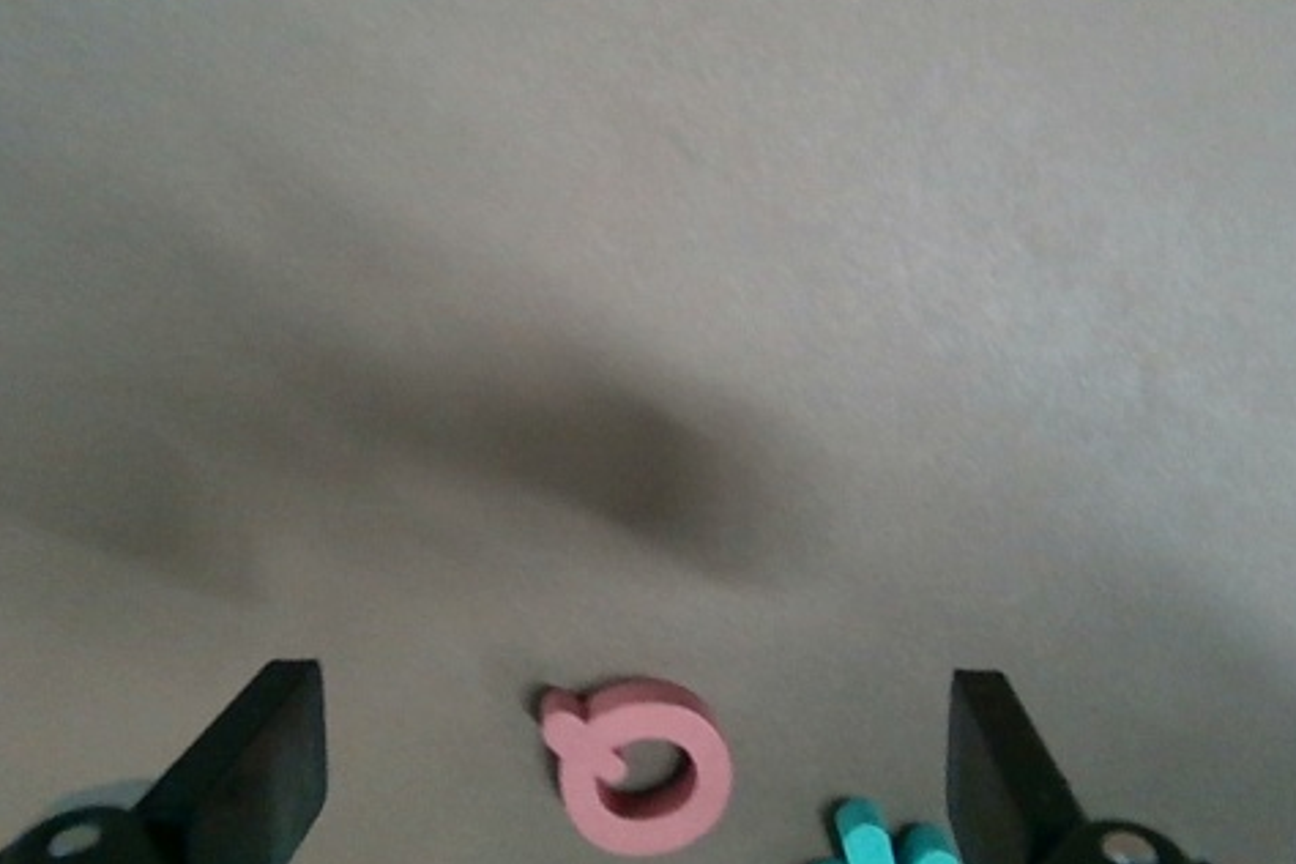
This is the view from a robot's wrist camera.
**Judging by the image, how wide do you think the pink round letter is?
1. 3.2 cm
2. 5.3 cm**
1. 3.2 cm

